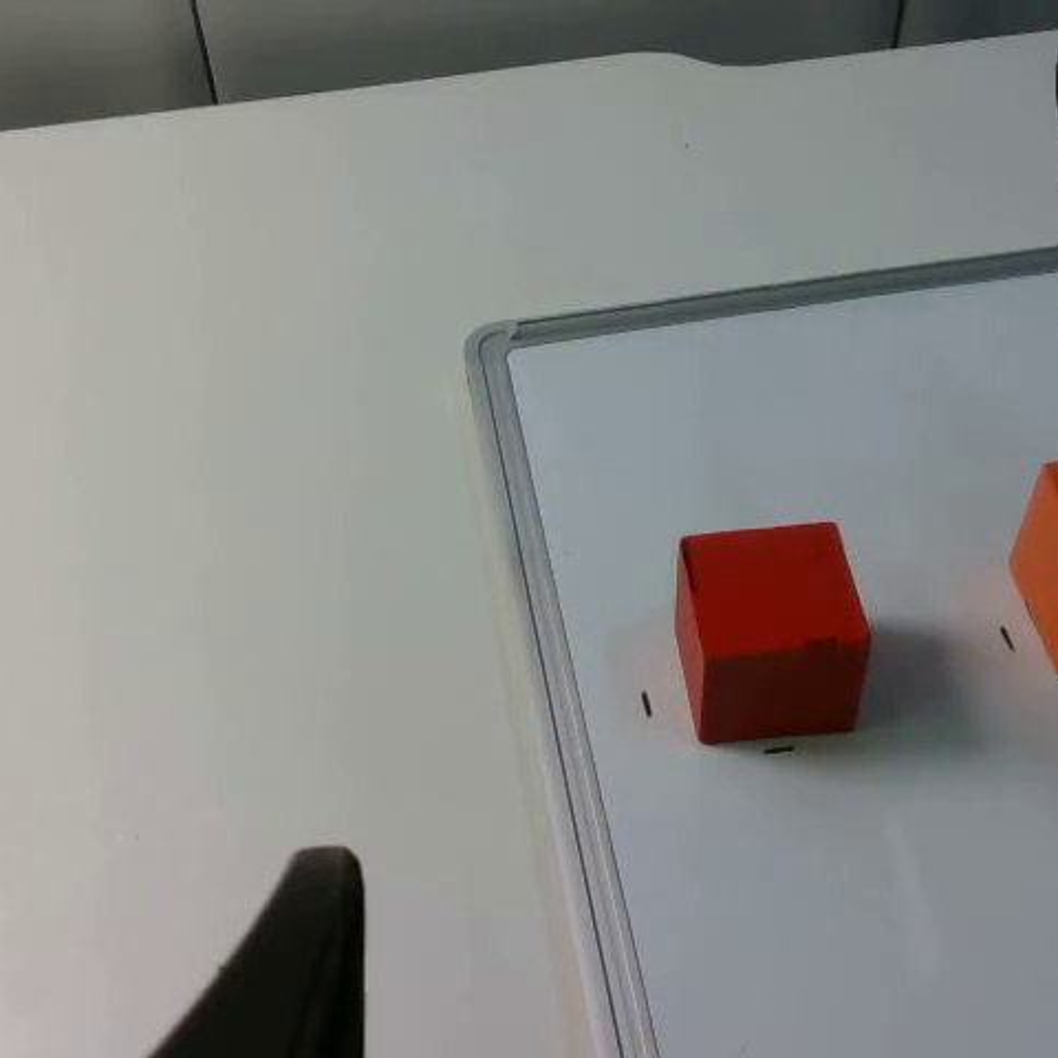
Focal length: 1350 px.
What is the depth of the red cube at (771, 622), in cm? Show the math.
True size ≈ 6.7 cm
Edges: (763, 530), (782, 734)
Size in the image = √((782 − 763)² + (734 − 530)²) = 205 px
Distance from the camera = focal length × true size ÷ size in the image = 1350 × 6.7 ÷ 205 = 44.1 cm
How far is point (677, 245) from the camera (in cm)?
63.5
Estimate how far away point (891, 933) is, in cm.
40.1
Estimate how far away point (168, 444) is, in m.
0.574
